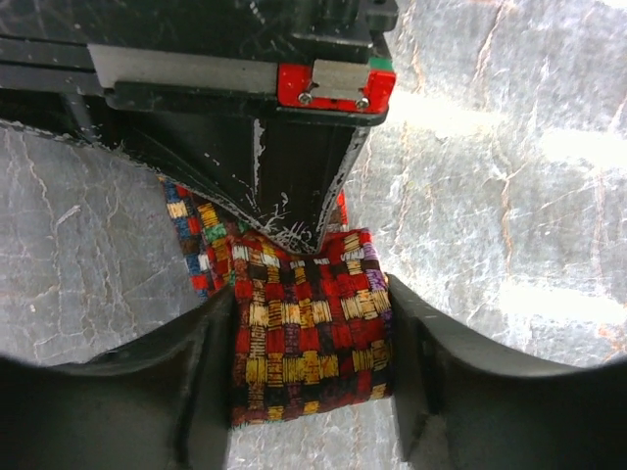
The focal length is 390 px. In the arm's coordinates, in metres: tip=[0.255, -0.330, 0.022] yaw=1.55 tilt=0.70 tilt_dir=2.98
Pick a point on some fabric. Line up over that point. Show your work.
Fabric: at (312, 342)
Going straight down, the gripper lands at: (314, 284)
Error right in the picture ≈ -0.005 m
Error up in the picture ≈ -0.006 m
Picture right, in the arm's axes = (cos(yaw), sin(yaw)) = (cos(1.55), sin(1.55)) = (0.021, 1.000)
Picture up, in the arm's axes = (-sin(yaw), cos(yaw)) = (-1.000, 0.021)
Move = error right * picture right + error up * picture up = -0.005 * (0.021, 1.000) + (-0.006) * (-1.000, 0.021) = (0.006, -0.005) m
Target = tip + move = (0.255, -0.330) + (0.006, -0.005) = (0.261, -0.335) m
Length of the move = sqrt(0.006^2 + (-0.005)^2) = 0.008 m
Lined up before the move (within 0.02 m)? 0.008 < 0.02, so yes
